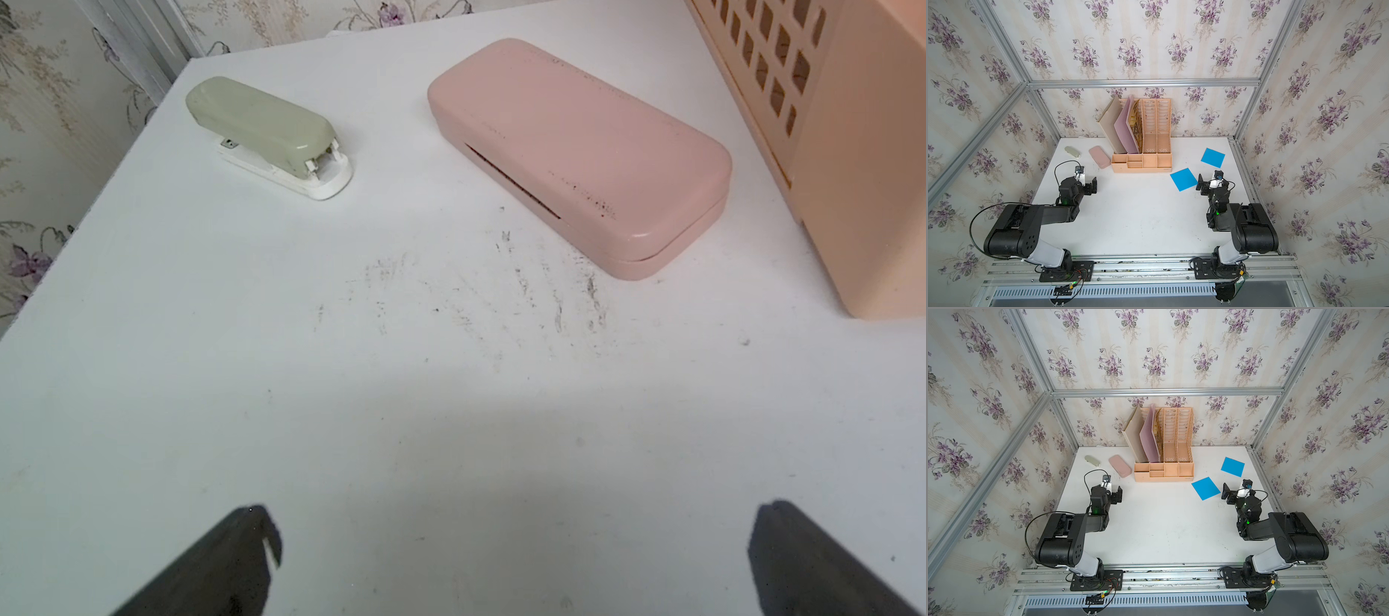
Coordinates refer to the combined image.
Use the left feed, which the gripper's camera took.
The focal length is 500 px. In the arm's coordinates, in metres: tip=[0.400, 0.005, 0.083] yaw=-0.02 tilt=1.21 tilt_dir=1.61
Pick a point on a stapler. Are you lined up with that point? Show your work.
Stapler: pixel (272, 143)
Going straight down, the gripper lands at: (554, 601)
Offset right in the image ≈ -0.133 m
Offset up in the image ≈ 0.184 m
Image right, in the arm's axes = (cos(yaw), sin(yaw)) = (cos(-0.02), sin(-0.02)) = (1.000, -0.020)
Image up, in the arm's axes = (-sin(yaw), cos(yaw)) = (0.020, 1.000)
Move = offset right × image right + offset up × image up = -0.133 × (1.000, -0.020) + 0.184 × (0.020, 1.000) = (-0.129, 0.187) m
Target = tip + move = (0.400, 0.005) + (-0.129, 0.187) = (0.271, 0.192) m
Distance to move = √((-0.129)² + 0.187²) = 0.227 m
Lined up (within 0.02 m)? 0.227 ≥ 0.02, so no
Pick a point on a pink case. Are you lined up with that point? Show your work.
Pink case: pixel (575, 150)
Going straight down, the gripper lands at: (554, 601)
Offset right in the image ≈ 0.021 m
Offset up in the image ≈ 0.156 m
Image right, in the arm's axes = (cos(yaw), sin(yaw)) = (cos(-0.02), sin(-0.02)) = (1.000, -0.020)
Image up, in the arm's axes = (-sin(yaw), cos(yaw)) = (0.020, 1.000)
Move = offset right × image right + offset up × image up = 0.021 × (1.000, -0.020) + 0.156 × (0.020, 1.000) = (0.024, 0.156) m
Target = tip + move = (0.400, 0.005) + (0.024, 0.156) = (0.424, 0.161) m
Distance to move = √(0.024² + 0.156²) = 0.158 m
Lined up (within 0.02 m)? 0.158 ≥ 0.02, so no
